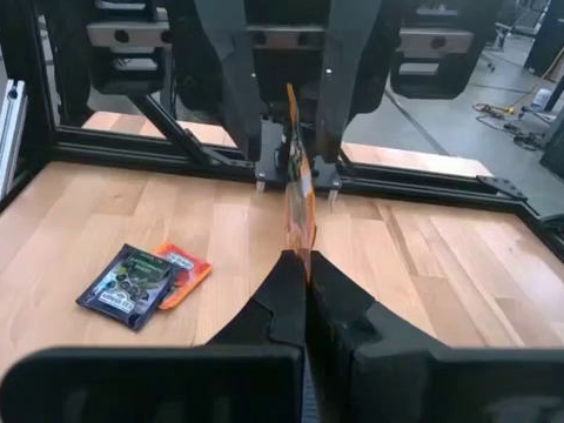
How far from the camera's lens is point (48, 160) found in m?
0.51

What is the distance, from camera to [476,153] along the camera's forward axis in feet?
10.28

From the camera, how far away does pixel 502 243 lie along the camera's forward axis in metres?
0.54

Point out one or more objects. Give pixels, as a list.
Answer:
- upright orange sachet (297,201)

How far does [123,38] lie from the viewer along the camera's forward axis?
16.3 cm

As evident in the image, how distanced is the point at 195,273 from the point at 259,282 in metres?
0.07

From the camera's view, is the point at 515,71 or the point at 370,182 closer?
the point at 370,182

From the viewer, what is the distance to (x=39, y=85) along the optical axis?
45.7 cm

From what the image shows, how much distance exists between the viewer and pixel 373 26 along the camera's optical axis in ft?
0.50

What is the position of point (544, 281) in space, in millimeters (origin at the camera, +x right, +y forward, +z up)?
(329, 489, -88)

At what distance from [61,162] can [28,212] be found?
11.8 centimetres

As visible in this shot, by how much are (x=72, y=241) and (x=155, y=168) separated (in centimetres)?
17.2

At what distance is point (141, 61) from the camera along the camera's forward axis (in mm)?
182

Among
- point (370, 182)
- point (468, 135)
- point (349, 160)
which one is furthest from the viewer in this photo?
point (468, 135)

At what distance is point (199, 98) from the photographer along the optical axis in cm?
17.0

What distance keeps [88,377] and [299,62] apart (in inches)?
6.75

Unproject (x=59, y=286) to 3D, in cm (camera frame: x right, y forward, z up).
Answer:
(-20.8, 34.8, -7.0)

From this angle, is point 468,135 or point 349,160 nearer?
point 349,160
